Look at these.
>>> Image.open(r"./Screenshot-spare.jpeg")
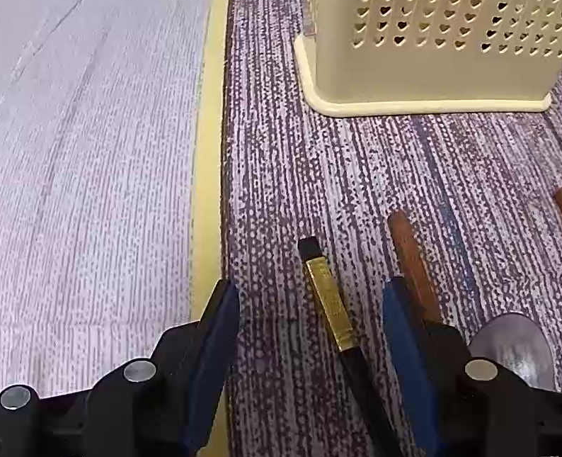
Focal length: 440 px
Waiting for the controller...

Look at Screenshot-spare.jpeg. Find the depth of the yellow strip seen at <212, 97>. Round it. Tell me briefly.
Estimated at 7 inches.
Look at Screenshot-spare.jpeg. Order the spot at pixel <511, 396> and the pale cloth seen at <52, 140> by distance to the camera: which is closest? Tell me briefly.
Closer: the spot at pixel <511, 396>
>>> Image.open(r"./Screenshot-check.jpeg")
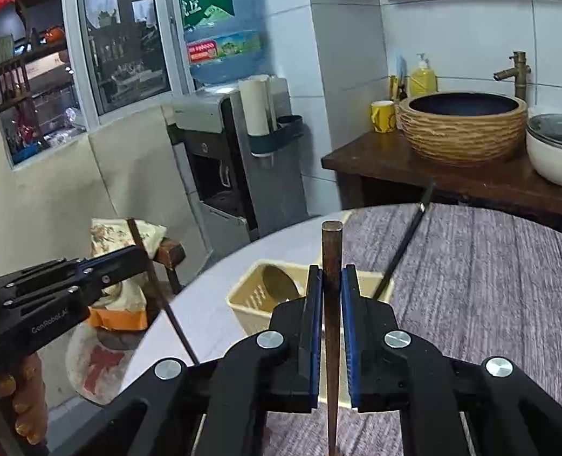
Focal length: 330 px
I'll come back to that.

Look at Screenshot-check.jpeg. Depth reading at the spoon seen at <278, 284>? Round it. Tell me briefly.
14 inches or so.
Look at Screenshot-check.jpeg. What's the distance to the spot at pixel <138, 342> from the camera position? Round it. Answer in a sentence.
I'd say 25 inches.
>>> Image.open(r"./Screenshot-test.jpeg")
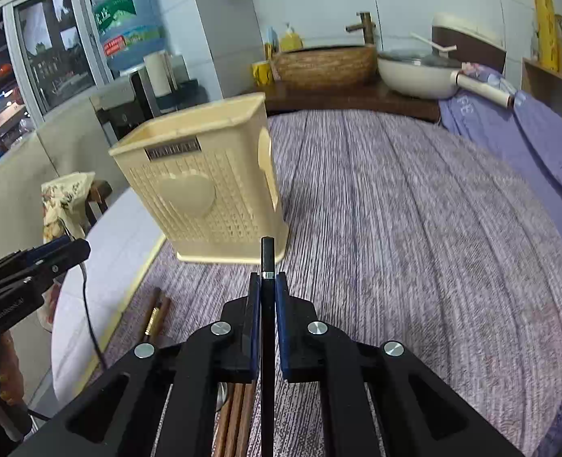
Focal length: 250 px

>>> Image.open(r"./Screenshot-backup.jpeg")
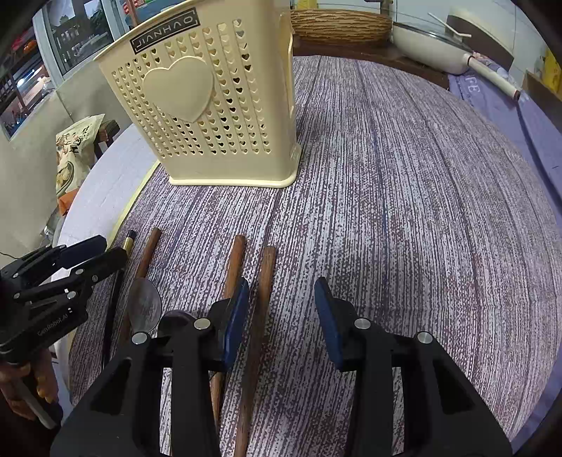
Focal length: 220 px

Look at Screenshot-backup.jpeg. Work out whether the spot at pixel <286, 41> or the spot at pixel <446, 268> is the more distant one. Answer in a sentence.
The spot at pixel <446, 268> sits farther back.
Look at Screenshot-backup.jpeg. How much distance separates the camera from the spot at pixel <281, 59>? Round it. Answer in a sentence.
I'd estimate 4 inches.
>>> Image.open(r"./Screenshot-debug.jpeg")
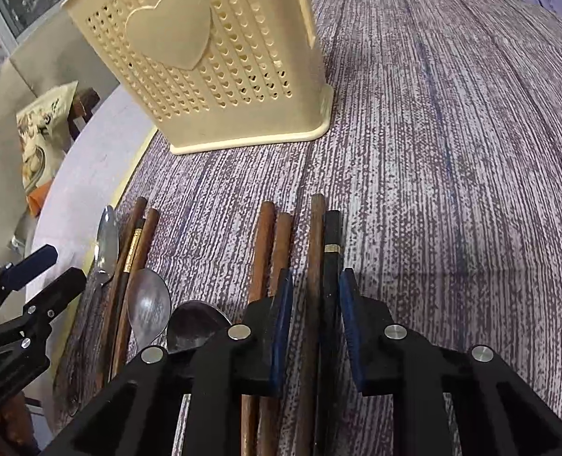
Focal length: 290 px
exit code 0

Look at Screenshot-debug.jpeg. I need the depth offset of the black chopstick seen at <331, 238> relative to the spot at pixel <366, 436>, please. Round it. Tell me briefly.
Roughly 2 inches.
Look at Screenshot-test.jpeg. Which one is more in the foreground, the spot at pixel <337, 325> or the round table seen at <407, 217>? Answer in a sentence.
Pretty sure it's the spot at pixel <337, 325>.
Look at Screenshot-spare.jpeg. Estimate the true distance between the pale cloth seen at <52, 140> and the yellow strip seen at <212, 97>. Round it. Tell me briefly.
Roughly 3 inches in a straight line.
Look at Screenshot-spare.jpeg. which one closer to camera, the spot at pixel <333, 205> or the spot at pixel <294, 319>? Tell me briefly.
Looks like the spot at pixel <294, 319>.
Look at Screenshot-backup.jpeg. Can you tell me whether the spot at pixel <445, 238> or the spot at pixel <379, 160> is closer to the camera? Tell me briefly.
The spot at pixel <445, 238>, it seems.
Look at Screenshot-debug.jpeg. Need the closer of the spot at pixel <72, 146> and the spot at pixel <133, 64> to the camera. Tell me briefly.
The spot at pixel <133, 64>, by the look of it.
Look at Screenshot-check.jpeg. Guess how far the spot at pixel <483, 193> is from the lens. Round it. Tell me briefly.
27 inches from the camera.
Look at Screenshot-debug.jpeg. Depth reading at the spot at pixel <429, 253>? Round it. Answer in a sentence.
I'd estimate 5 inches.
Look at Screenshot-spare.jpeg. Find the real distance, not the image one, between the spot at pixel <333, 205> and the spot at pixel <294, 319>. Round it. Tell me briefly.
~2 inches
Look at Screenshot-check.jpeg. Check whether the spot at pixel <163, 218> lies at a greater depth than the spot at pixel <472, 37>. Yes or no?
yes
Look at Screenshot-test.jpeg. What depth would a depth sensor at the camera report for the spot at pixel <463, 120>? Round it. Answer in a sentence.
I'd say 20 inches.
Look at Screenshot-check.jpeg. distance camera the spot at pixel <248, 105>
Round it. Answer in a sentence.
The depth is 36 inches.
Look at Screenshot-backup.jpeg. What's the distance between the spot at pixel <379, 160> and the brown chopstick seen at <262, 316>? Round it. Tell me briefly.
Close to 7 inches.
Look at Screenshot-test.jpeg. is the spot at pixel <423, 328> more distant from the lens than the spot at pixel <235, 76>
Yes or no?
no
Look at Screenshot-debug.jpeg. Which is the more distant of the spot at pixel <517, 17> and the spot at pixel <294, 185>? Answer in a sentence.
The spot at pixel <517, 17> is farther.
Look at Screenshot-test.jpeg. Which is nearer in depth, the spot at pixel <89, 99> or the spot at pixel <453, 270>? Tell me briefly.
Should be the spot at pixel <453, 270>.
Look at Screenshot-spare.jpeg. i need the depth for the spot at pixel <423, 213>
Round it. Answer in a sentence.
It's roughly 6 inches from the lens.
